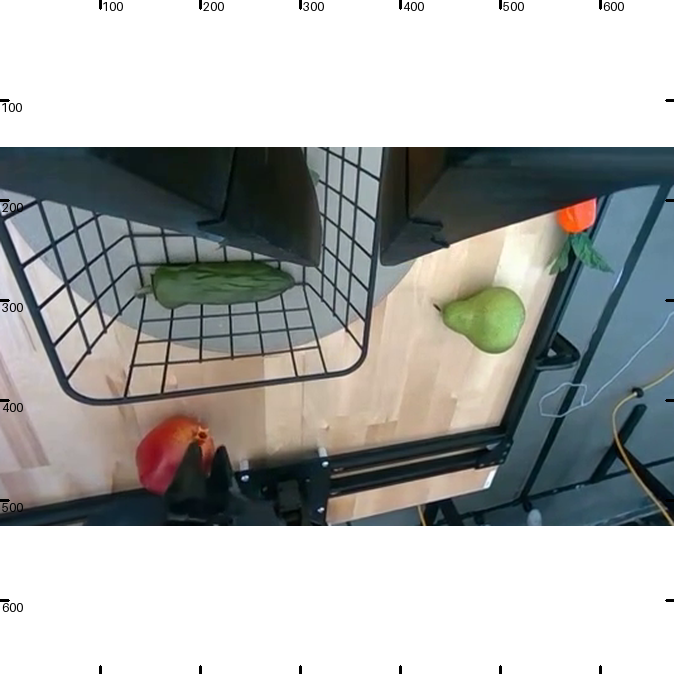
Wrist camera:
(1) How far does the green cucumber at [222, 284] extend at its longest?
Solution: 14.3 centimeters
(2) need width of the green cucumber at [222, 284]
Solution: 4.0 centimeters
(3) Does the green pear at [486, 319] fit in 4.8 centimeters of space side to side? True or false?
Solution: false
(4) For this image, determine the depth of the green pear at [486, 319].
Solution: 50.4 centimeters
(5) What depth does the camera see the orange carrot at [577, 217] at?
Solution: 49.8 centimeters
